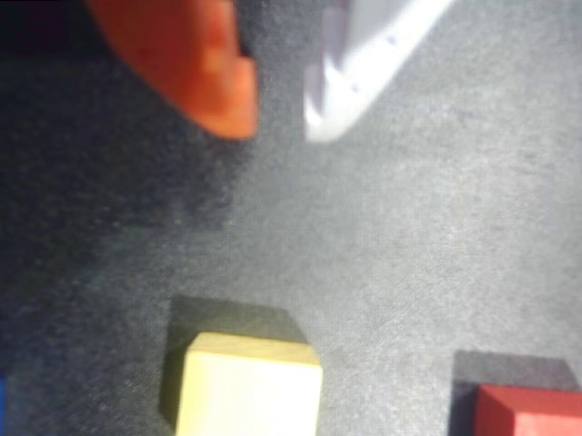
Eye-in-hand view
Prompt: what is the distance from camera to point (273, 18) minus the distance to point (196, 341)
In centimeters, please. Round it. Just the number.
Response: 2

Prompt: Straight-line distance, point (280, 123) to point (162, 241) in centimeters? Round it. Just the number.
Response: 4

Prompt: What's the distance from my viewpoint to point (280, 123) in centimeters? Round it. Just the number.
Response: 15

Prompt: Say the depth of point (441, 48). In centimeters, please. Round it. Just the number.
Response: 15

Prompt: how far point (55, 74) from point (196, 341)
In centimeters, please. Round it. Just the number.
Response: 8

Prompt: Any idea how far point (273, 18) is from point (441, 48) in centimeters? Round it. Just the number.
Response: 4

